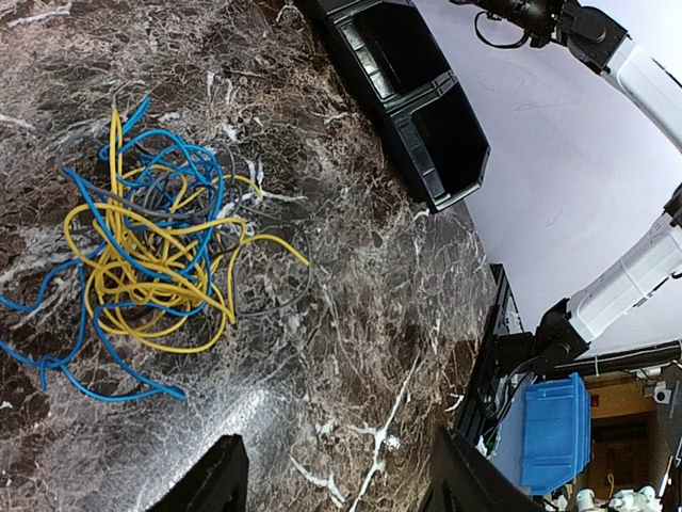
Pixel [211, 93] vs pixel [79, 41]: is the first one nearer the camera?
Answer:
Nope
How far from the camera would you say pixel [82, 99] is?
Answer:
15.6 cm
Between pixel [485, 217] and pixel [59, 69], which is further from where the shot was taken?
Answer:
Pixel [485, 217]
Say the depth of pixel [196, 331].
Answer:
18.8 cm
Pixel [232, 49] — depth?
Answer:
25.2 cm
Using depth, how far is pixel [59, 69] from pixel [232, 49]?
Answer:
14.3 cm
